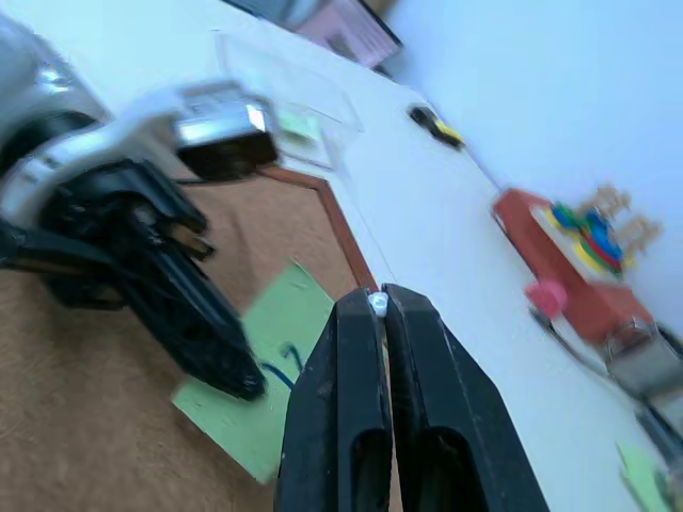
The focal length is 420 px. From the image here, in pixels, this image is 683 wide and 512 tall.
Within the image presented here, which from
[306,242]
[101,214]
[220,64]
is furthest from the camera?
[220,64]

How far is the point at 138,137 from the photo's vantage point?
0.16 meters

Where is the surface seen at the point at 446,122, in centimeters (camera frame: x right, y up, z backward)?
(22.9, 27.2, -83.6)

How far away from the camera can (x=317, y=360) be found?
73 mm

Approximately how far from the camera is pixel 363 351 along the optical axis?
0.231 ft

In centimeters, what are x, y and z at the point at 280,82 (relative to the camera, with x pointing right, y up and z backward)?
(-6.7, 22.1, -52.6)

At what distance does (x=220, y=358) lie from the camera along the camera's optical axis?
6.00 inches

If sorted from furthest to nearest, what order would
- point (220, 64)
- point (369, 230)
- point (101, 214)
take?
point (220, 64), point (369, 230), point (101, 214)

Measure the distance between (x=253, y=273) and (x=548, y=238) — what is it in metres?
0.43

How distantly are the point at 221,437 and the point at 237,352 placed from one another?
0.106 feet

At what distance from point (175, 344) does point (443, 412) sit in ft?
0.39

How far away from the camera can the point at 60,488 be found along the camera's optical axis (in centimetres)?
14.8

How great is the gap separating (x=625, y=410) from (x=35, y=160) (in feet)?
1.82

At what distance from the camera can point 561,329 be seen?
0.48 meters

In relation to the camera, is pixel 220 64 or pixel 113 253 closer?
pixel 113 253

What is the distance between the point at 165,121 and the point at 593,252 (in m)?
0.52

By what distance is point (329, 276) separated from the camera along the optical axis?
0.31m

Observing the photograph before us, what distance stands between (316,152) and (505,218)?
308 mm

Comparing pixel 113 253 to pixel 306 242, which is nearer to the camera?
pixel 113 253

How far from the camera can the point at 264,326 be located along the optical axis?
0.18 metres

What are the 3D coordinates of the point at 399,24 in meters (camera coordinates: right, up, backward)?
(0.158, 0.554, -0.980)

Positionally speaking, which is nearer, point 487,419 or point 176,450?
point 487,419

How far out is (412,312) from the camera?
0.08 m
